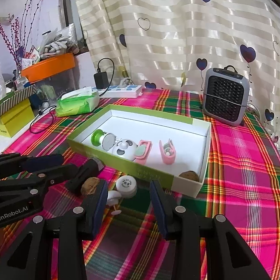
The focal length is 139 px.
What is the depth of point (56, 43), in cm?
39.0
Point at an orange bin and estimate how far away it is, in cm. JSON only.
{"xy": [49, 66], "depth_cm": 41.5}
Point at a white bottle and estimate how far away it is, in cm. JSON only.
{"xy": [127, 184], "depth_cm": 17.5}
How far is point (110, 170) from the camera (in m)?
0.221
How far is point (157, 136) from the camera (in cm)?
27.0
